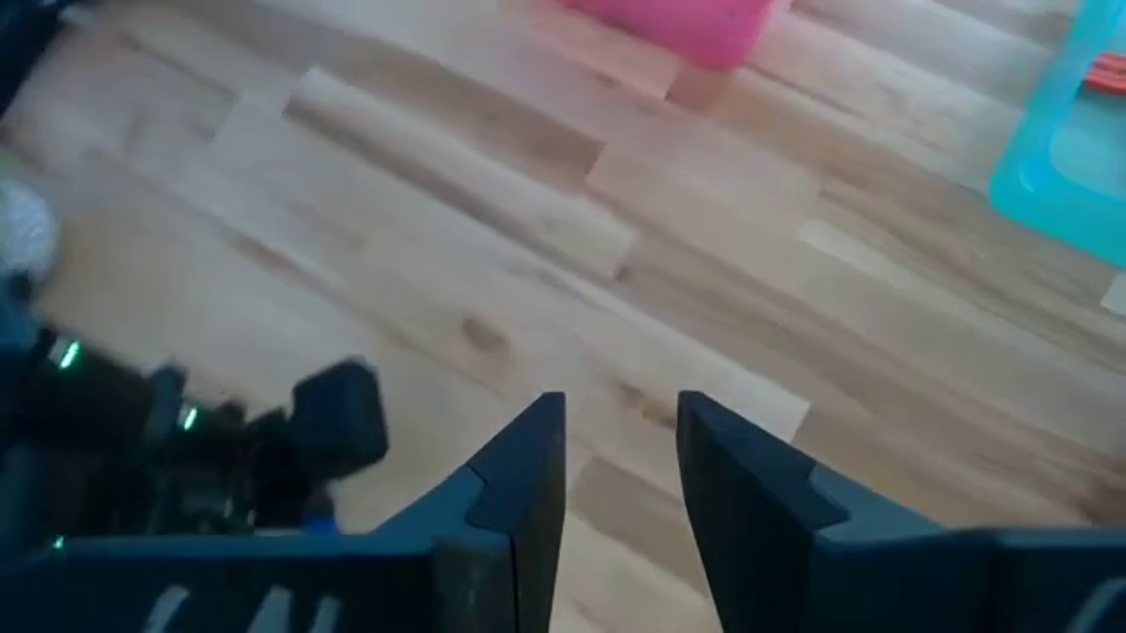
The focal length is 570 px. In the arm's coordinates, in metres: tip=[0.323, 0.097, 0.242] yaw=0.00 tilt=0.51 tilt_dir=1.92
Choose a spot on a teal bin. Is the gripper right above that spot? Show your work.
Teal bin: pixel (1058, 190)
Going straight down, the gripper lands at: (668, 396)
Gap right in the image: about 0.200 m
Gap up in the image: about 0.107 m
Image right, in the arm's axes = (cos(yaw), sin(yaw)) = (cos(0.00), sin(0.00)) = (1.000, 0.000)
Image up, in the arm's axes = (-sin(yaw), cos(yaw)) = (0.000, 1.000)
Move = gap right * image right + gap up * image up = 0.200 * (1.000, 0.000) + 0.107 * (0.000, 1.000) = (0.200, 0.107) m
New position = tip + move = (0.323, 0.097) + (0.200, 0.107) = (0.523, 0.204) m
Length of the move = sqrt(0.200^2 + 0.107^2) = 0.227 m
Lined up (within 0.02 m)? 0.227 >= 0.02, so no
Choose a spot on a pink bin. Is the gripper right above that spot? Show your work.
Pink bin: pixel (709, 29)
Going straight down, the gripper lands at: (668, 396)
Gap right in the image: about 0.031 m
Gap up in the image: about 0.246 m
Image right, in the arm's axes = (cos(yaw), sin(yaw)) = (cos(0.00), sin(0.00)) = (1.000, 0.000)
Image up, in the arm's axes = (-sin(yaw), cos(yaw)) = (0.000, 1.000)
Move = gap right * image right + gap up * image up = 0.031 * (1.000, 0.000) + 0.246 * (0.000, 1.000) = (0.031, 0.246) m
New position = tip + move = (0.323, 0.097) + (0.031, 0.246) = (0.354, 0.343) m
Length of the move = sqrt(0.031^2 + 0.246^2) = 0.248 m
Lined up (within 0.02 m)? 0.248 >= 0.02, so no
